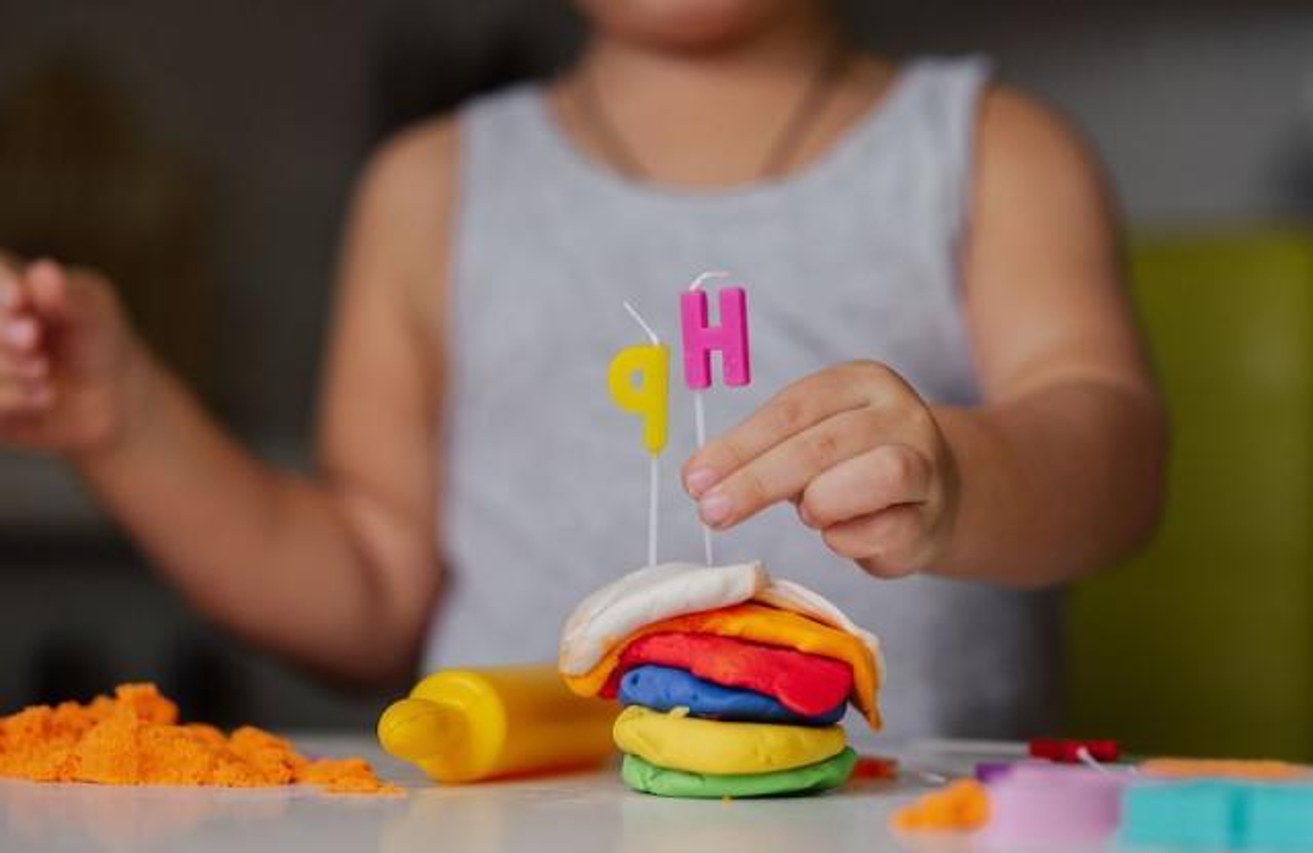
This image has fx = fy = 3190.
The estimated width of the birthday candle at (704, 349) is 1.9 centimetres.
A gripper closing on the yellow number 9 candle at (649, 404) needs an opening of about 1.5 centimetres.
From one end to the other, the birthday candle at (704, 349) is roughly 8.5 centimetres.
Measured in 3D, the distance from the yellow number 9 candle at (649, 404) to the pink plastic object at (1053, 806) is 20.1 centimetres.
